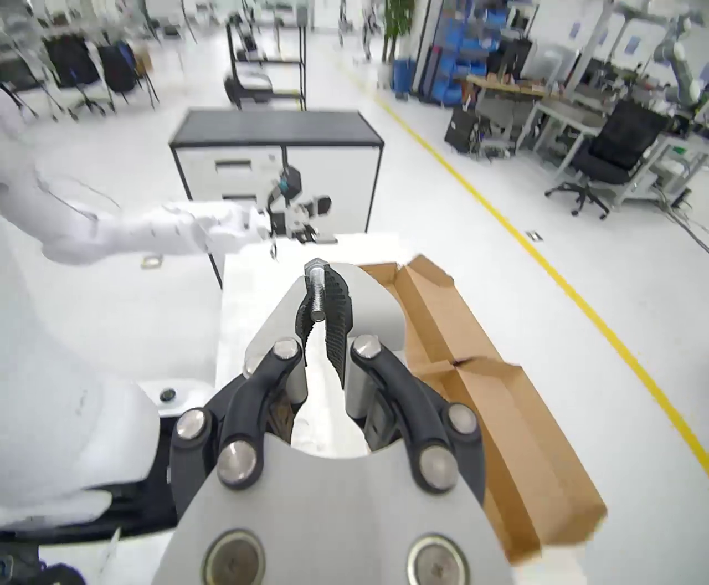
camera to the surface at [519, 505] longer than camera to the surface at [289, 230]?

no

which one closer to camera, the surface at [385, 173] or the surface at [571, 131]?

the surface at [385, 173]

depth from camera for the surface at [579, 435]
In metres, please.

1.18 meters

